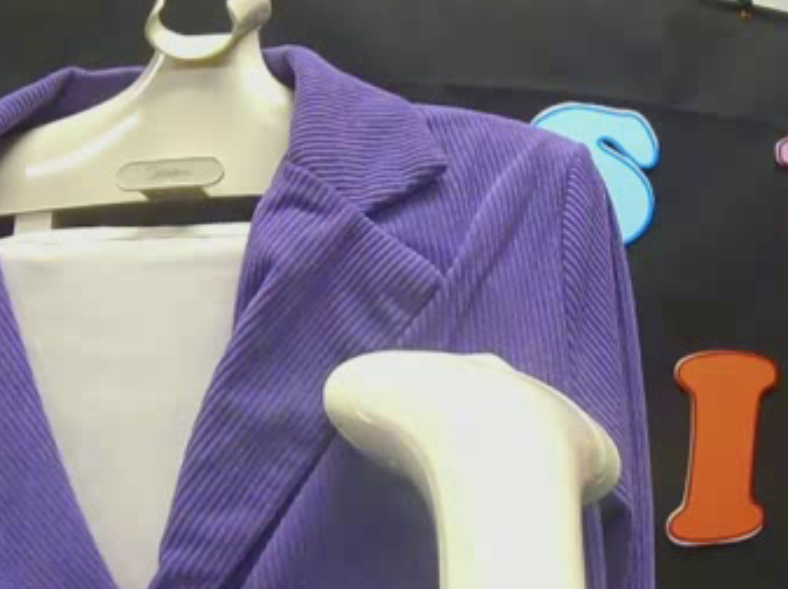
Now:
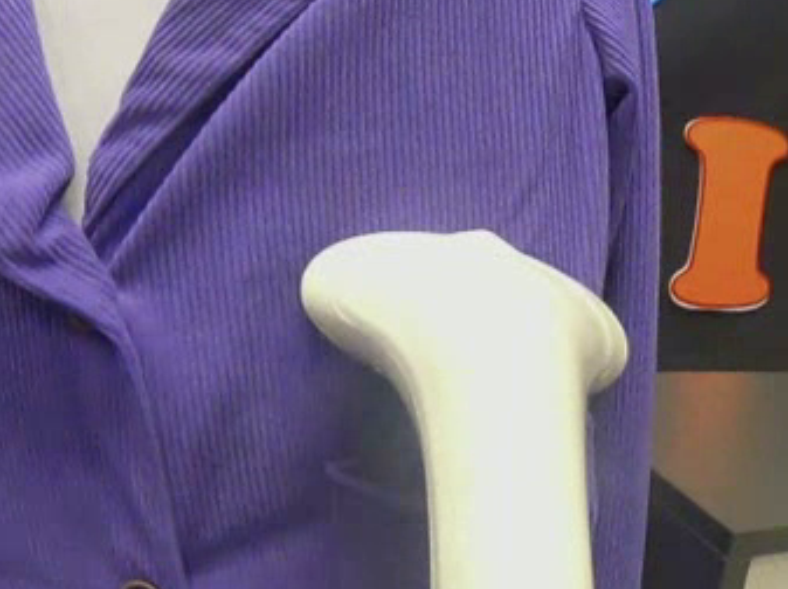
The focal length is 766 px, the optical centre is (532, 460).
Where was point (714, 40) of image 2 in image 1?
[698, 268]
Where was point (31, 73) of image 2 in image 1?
[64, 512]
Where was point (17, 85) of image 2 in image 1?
[53, 526]
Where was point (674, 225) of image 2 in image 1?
[668, 467]
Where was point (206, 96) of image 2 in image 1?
[239, 562]
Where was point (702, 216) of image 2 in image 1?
[695, 453]
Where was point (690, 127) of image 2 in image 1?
[680, 367]
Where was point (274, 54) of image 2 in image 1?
[294, 517]
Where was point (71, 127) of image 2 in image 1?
[116, 575]
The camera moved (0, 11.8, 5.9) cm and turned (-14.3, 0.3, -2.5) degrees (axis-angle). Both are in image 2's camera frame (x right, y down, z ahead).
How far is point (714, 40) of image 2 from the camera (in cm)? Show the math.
In image 1: (698, 268)
Lens distortion: too large to triangulate
Depth ≈ 95.4 cm
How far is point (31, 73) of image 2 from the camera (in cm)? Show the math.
In image 1: (64, 512)
Lens distortion: too large to triangulate
Depth ≈ 21.1 cm
